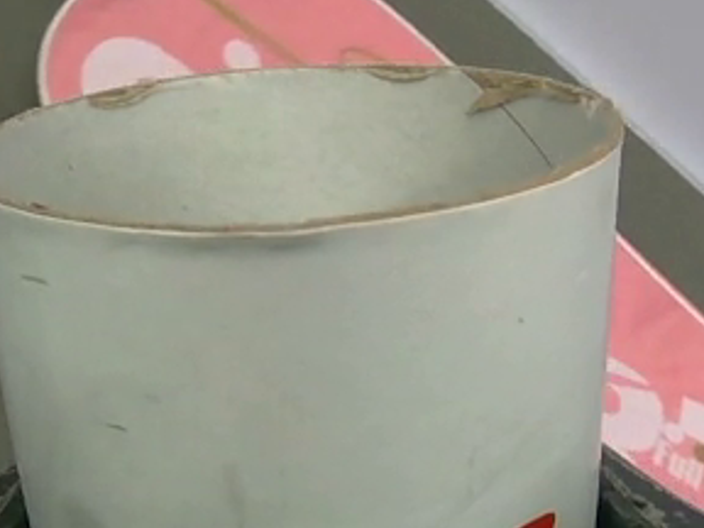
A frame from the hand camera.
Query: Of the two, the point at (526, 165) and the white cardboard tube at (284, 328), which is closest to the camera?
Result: the white cardboard tube at (284, 328)
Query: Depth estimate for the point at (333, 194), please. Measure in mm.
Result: 127 mm
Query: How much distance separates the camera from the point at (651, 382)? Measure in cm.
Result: 53.9 cm
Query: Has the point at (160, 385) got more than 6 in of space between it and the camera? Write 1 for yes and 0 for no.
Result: 0
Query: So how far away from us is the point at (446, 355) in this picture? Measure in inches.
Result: 3.1 in
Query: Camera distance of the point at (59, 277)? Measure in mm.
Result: 78 mm
